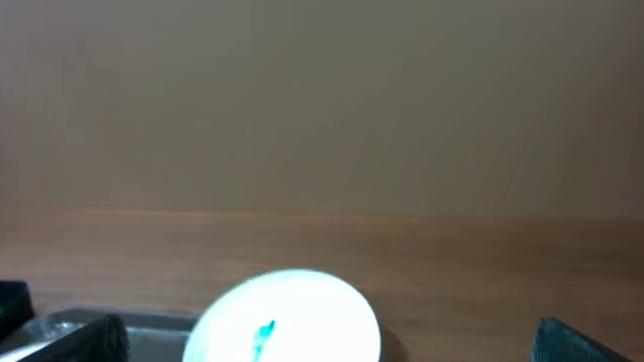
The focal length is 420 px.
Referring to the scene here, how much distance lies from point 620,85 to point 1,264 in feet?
2.902

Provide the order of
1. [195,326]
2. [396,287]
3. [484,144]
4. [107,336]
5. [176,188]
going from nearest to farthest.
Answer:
1. [107,336]
2. [195,326]
3. [396,287]
4. [484,144]
5. [176,188]

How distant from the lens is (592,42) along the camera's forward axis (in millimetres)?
488

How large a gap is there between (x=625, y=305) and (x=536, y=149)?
21.8cm

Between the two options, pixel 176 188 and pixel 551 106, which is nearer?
pixel 551 106

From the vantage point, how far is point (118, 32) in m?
0.607

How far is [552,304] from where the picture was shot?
44.4 centimetres

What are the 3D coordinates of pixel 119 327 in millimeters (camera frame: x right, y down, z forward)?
(-45, 32, 93)

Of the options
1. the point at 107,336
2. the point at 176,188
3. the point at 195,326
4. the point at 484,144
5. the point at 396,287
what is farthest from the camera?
the point at 176,188

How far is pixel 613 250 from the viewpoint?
1.700 ft

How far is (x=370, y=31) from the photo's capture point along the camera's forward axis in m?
0.534

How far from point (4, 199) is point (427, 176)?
791 mm

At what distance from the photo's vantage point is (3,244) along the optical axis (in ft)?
2.232

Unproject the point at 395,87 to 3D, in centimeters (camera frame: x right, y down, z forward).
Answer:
(9.8, -12.5, 56.0)

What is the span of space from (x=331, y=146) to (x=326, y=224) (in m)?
0.118

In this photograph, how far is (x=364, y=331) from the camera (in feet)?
1.274

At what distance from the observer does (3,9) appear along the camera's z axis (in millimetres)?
627

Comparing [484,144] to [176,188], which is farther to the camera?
[176,188]

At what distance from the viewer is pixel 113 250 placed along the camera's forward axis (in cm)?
63.4

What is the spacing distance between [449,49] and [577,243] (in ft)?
0.988

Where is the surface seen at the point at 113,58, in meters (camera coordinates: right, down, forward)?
(-0.310, -0.182, 0.628)

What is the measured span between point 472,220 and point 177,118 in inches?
18.56

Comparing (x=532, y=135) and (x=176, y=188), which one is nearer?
(x=532, y=135)
